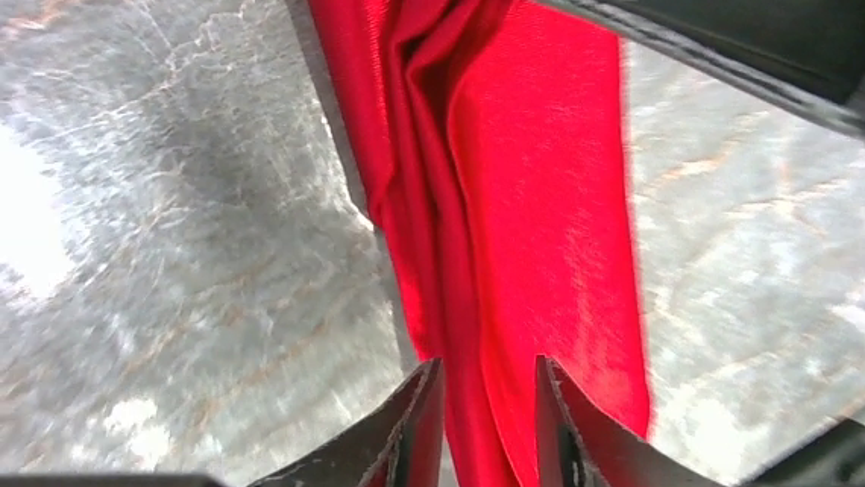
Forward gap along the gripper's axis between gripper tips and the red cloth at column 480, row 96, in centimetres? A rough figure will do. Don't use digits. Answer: Six centimetres
